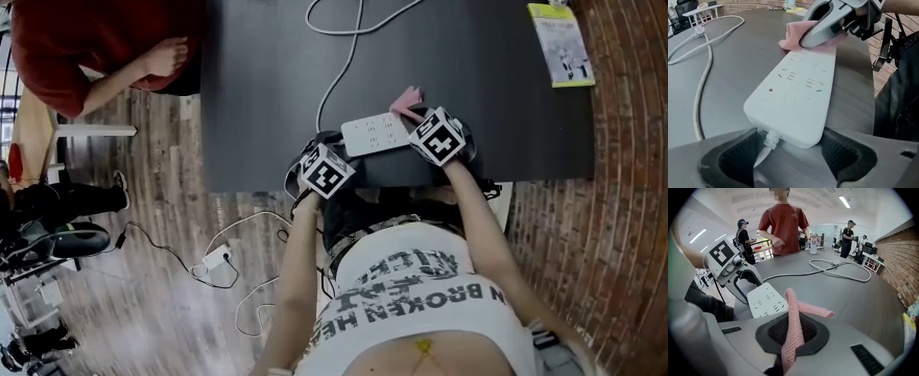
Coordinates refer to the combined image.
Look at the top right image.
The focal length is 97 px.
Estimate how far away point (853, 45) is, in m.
0.310
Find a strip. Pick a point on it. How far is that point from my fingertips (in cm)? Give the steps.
Where the fingertips would meet: pixel (796, 126), depth ~ 11.0 cm
Strip: pixel (793, 92), depth ~ 11.2 cm
Forward = object depth - fingertip depth = 11.2 - 11.0 = 0.2 cm
Right of the fingertips ~ -0.3 cm
Down from the fingertips ~ -4.1 cm
Total distance = sqrt(forward**2 + right**2 + down**2) = sqrt(0.2**2 + (-0.3)**2 + (-4.1)**2) = 4.1 cm
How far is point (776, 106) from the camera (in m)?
0.098
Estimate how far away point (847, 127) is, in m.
0.116
